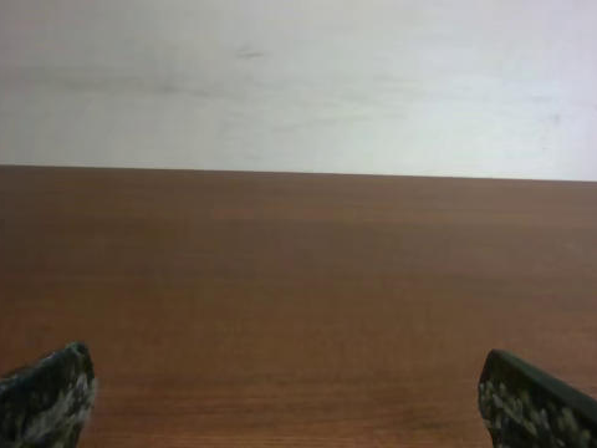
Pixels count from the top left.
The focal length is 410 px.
- What's the distance from my viewpoint to pixel (285, 102)?
- About 581 mm
- What's the distance from my viewpoint to pixel (264, 182)?
- About 598 mm
- What's the distance from my viewpoint to pixel (199, 90)?
- About 570 mm
- What's the distance from my viewpoint to pixel (424, 120)?
- About 597 mm
